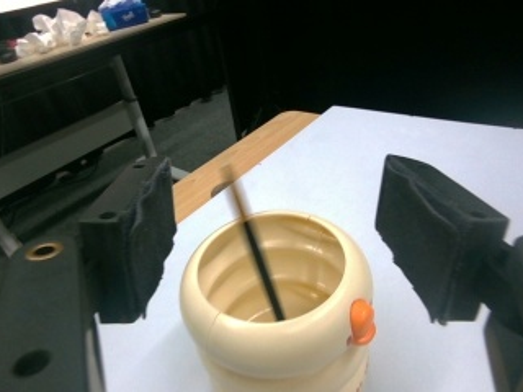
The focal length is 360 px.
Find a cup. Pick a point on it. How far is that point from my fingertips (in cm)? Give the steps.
Where the fingertips would meet: pixel (268, 180), depth ≈ 10.8 cm
Cup: pixel (303, 353), depth ≈ 15.8 cm
Ahead = object depth - fingertip depth = 15.8 - 10.8 = 5.0 cm
Right of the fingertips ≈ 1.8 cm
Down from the fingertips ≈ 7.5 cm
Total distance = √(ahead² + right² + down²) = √(5.0² + 1.8² + 7.5²) = 9.2 cm
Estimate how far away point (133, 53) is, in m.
2.111
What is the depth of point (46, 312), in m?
0.059
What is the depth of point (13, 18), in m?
1.279
